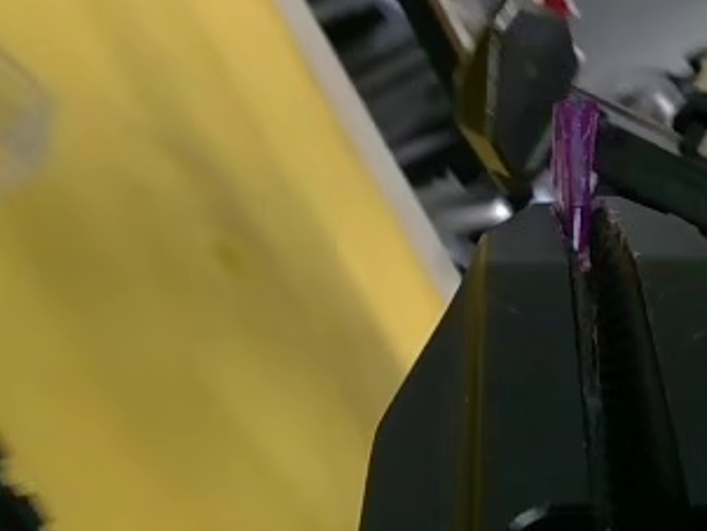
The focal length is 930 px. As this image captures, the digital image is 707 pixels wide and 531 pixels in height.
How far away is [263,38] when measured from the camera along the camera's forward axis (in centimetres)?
58.3

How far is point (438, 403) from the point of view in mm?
69

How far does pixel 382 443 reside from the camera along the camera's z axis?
6.9 centimetres

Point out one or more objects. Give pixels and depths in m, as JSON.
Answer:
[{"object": "purple fuse", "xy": [572, 148], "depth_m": 0.098}]

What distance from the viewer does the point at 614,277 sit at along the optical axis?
0.080m

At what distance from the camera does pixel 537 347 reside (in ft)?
0.222

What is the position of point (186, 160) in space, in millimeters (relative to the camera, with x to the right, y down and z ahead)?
(-71, -46, 404)

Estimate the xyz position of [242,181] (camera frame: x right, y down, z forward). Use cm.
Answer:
(-5.2, -4.1, 44.5)

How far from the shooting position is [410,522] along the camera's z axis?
0.063m

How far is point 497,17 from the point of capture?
17.3cm

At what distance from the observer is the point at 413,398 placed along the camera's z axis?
71mm
